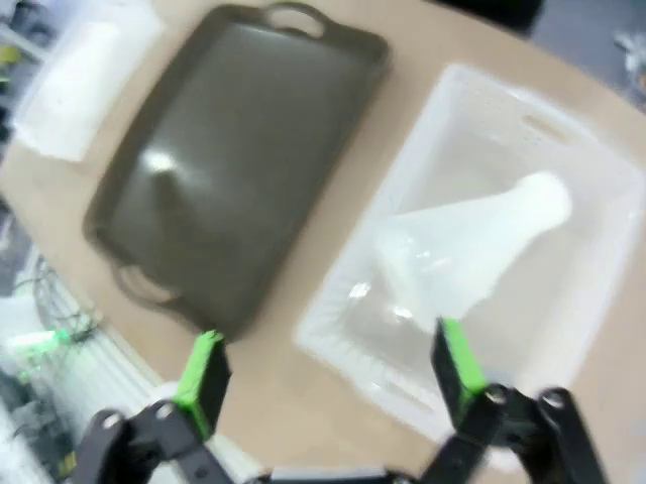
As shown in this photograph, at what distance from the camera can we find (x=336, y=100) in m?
0.390

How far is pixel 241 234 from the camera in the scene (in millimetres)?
397

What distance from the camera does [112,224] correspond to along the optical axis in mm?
444

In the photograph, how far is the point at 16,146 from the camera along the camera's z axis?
0.549 metres

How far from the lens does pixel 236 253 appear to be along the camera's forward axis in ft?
1.301

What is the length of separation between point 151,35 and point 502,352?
2.133 feet

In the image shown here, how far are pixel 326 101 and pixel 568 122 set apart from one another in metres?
0.260

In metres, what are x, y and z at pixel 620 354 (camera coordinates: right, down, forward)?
(0.311, 0.108, 0.282)

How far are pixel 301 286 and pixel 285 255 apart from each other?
0.037m

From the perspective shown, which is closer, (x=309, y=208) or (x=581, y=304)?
(x=581, y=304)

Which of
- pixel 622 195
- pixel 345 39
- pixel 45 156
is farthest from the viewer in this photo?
pixel 45 156

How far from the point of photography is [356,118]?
373mm

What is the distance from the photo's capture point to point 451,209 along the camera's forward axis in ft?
0.944

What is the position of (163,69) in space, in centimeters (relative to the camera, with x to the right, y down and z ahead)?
(-24.1, -27.4, 46.4)

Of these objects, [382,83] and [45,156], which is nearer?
[382,83]

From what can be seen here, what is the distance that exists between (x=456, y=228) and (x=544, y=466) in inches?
8.86

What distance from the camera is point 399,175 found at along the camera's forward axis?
30.0 centimetres

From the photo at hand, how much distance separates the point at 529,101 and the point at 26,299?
3.149ft

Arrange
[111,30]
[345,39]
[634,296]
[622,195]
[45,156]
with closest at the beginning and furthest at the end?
[622,195]
[634,296]
[345,39]
[111,30]
[45,156]

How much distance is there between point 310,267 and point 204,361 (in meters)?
0.258

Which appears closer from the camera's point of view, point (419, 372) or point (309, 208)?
point (419, 372)

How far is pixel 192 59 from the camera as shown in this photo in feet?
1.447

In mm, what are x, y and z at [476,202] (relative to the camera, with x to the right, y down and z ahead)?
(131, -43, 294)
